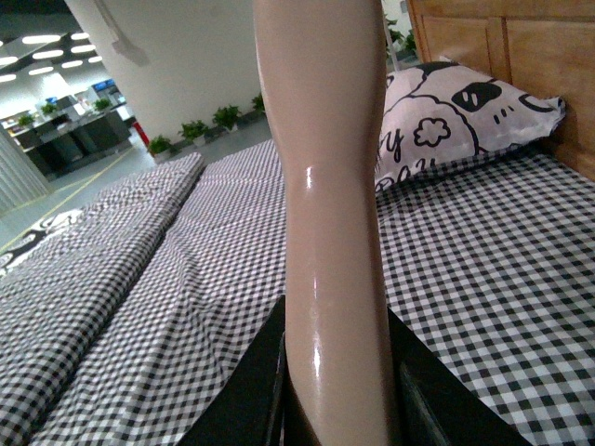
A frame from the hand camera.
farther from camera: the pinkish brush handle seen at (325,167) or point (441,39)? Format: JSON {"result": "point (441,39)"}
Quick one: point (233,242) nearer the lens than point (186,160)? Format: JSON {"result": true}
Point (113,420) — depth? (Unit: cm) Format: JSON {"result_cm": 55.8}
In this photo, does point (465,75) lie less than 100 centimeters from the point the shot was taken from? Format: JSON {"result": true}
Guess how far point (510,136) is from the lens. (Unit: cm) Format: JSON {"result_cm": 67.9}
